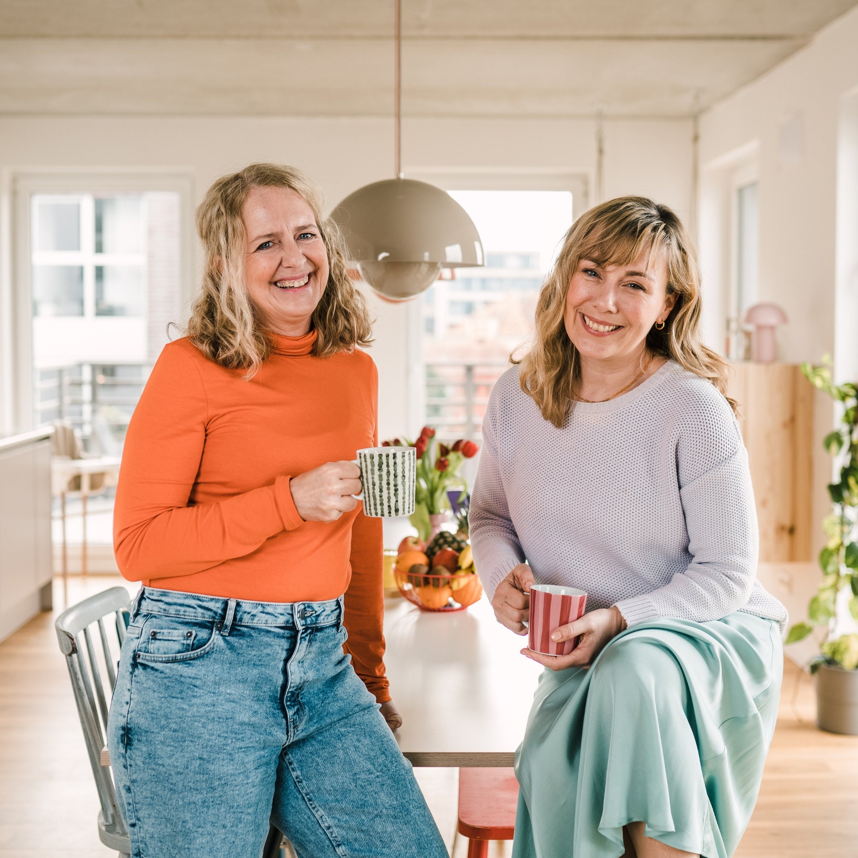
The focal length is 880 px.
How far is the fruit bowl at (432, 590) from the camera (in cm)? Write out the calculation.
Edges: (397, 586), (482, 591)
True size ≈ 19.9 cm
Size in the image = √((482 − 397)² + (591 − 586)²) = 85 px
Distance = focal length × true size / size in the image = 880 × 19.9 / 85 = 206.0 cm
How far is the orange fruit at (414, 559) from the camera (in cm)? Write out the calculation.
Edges: (396, 567), (426, 555)
True size ≈ 7.7 cm
Size in the image = √((426 − 396)² + (567 − 555)²) = 32 px
Distance = focal length × true size / size in the image = 880 × 7.7 / 32 = 211.8 cm
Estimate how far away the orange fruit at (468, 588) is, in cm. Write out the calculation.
Edges: (466, 575), (466, 606)
True size ≈ 7.3 cm
Size in the image = 606 − 575 = 31 px
Distance = focal length × true size / size in the image = 880 × 7.3 / 31 = 207.2 cm
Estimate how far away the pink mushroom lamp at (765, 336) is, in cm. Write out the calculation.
Edges: (765, 302), (765, 362)
True size ≈ 25.9 cm
Size in the image = 362 − 302 = 60 px
Distance = focal length × true size / size in the image = 880 × 25.9 / 60 = 379.9 cm
